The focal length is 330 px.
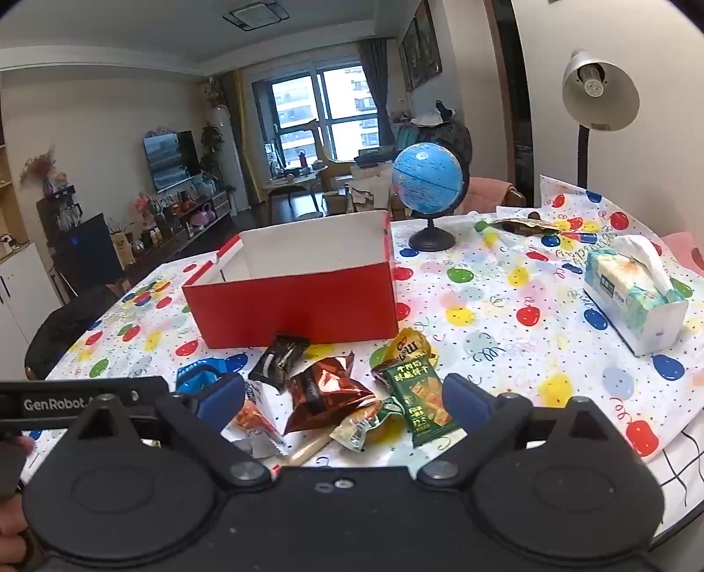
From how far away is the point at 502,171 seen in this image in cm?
205.7

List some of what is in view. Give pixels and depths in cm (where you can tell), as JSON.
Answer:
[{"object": "green packet", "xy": [423, 398], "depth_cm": 29.2}, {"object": "blue globe", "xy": [429, 178], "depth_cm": 54.3}, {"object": "desk lamp", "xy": [601, 90]}, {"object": "tissue pack", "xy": [634, 295]}, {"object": "yellow packet", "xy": [407, 346], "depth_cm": 34.6}, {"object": "copper foil packet", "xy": [326, 390], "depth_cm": 28.9}]

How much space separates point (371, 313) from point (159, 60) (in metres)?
4.293

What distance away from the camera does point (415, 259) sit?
0.609 meters

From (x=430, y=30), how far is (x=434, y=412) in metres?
2.869

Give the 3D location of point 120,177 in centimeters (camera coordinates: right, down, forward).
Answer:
(-233.1, -125.5, 263.1)

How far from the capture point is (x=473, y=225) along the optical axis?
2.192ft

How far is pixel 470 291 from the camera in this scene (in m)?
0.476

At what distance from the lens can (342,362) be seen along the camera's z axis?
35.4cm

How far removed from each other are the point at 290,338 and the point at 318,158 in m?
4.816

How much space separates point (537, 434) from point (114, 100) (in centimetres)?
403.8

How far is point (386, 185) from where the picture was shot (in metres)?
2.102

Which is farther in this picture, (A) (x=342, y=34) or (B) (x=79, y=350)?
(A) (x=342, y=34)

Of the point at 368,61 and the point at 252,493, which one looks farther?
the point at 368,61

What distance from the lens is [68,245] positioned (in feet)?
5.848

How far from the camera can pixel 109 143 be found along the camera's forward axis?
2.409 m

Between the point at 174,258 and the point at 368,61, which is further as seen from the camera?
the point at 368,61

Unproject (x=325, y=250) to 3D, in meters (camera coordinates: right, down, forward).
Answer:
(-0.037, -0.088, 0.586)
